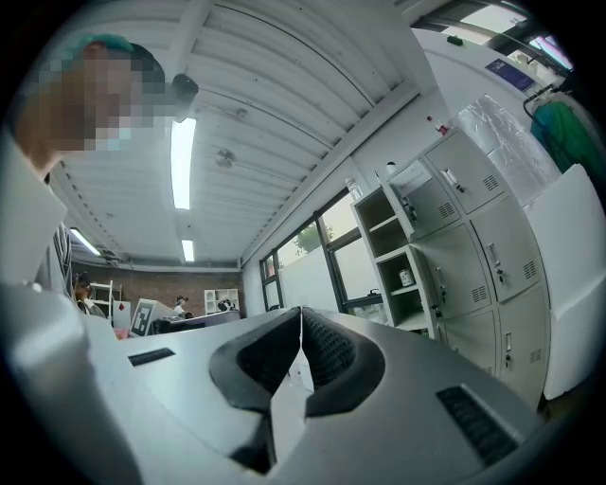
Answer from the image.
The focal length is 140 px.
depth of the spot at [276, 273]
Somewhere near 3.405 m.
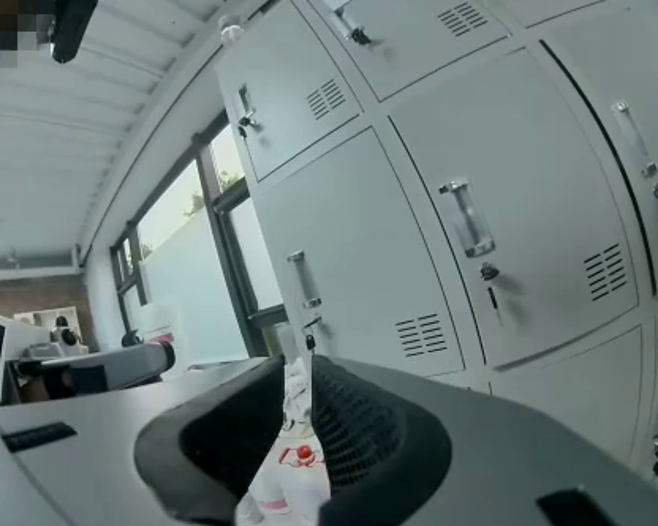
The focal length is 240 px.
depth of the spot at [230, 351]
Somewhere near 1.734 m.
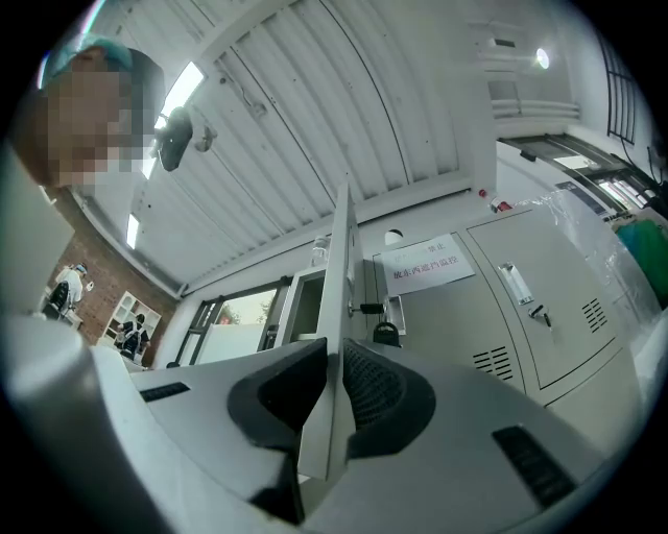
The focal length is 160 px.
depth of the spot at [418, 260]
Somewhere near 0.388 m.
